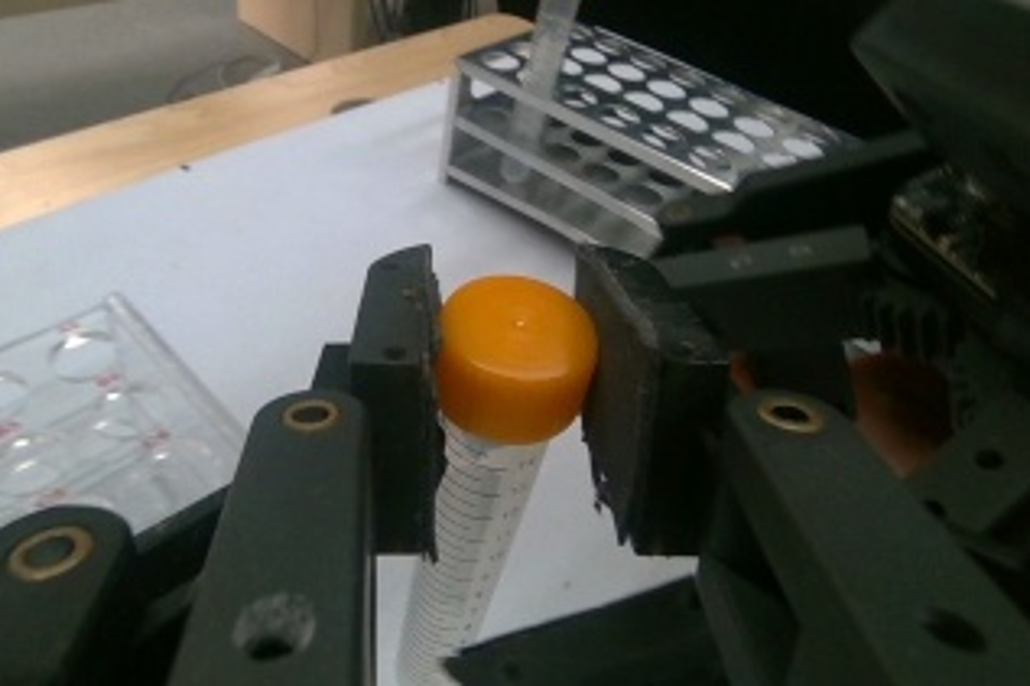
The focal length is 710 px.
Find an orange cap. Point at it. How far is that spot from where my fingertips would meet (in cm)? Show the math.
Where the fingertips would meet: pixel (494, 308), depth ≈ 11.2 cm
Orange cap: pixel (515, 359), depth ≈ 8.8 cm
Ahead = object depth − fingertip depth = 8.8 − 11.2 = -2.4 cm
Right of the fingertips ≈ 0.1 cm
Down from the fingertips ≈ 0.6 cm
Straight-line distance = √(ahead² + right² + down²) = √((-2.4)² + 0.1² + 0.6²) = 2.5 cm
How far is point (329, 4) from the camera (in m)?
1.776
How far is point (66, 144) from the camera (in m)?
0.422
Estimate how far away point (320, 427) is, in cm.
7.0
